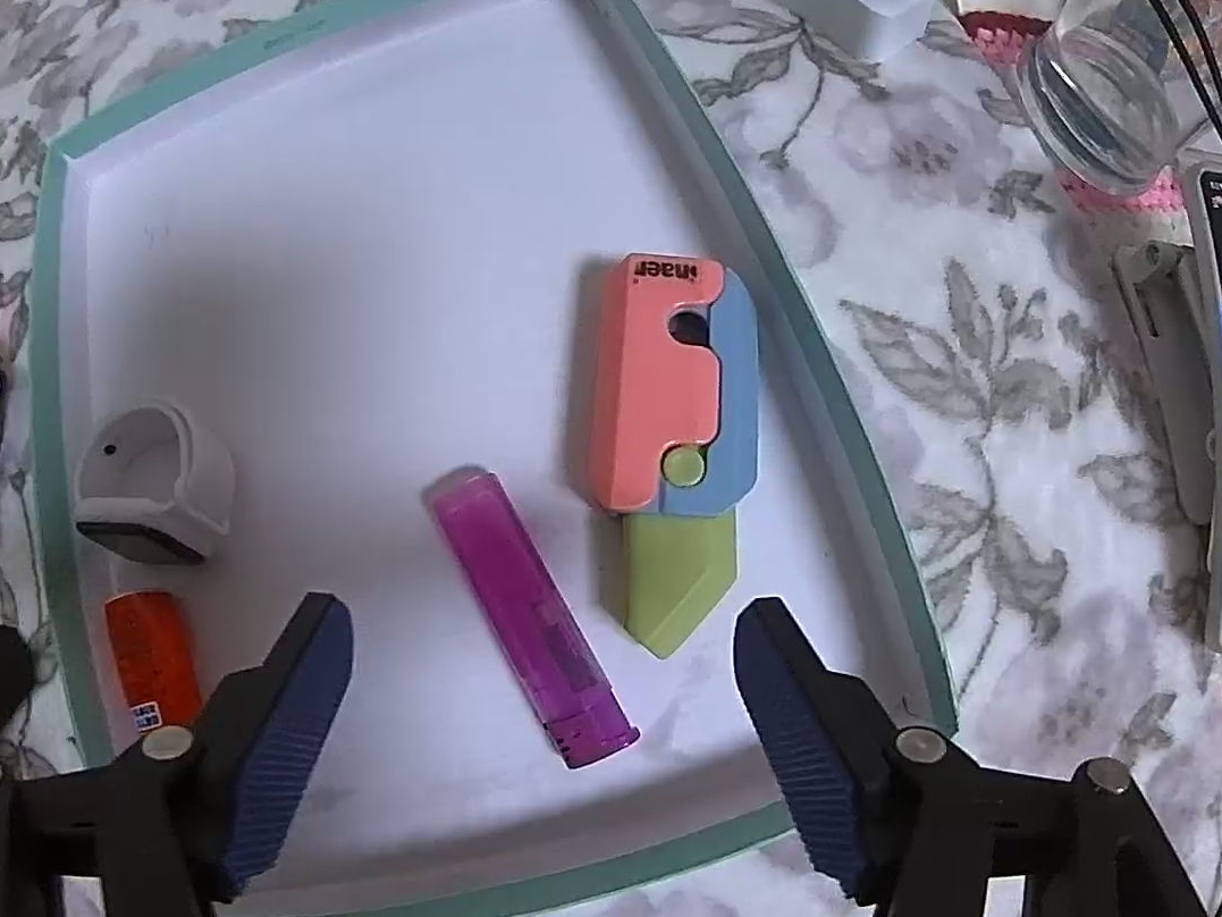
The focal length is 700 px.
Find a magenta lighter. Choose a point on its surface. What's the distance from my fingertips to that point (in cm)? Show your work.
Where the fingertips would meet: pixel (543, 612), depth ≈ 12.9 cm
Magenta lighter: pixel (525, 631), depth ≈ 17.3 cm
Ahead = object depth - fingertip depth = 17.3 - 12.9 = 4.4 cm
Right of the fingertips ≈ -0.4 cm
Down from the fingertips ≈ 1.8 cm
Straight-line distance = √(ahead² + right² + down²) = √(4.4² + (-0.4)² + 1.8²) = 4.8 cm
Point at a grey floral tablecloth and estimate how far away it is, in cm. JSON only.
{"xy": [957, 415], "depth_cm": 18.6}
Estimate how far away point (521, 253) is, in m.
0.21
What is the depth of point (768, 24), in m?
0.23
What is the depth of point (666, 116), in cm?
21.3
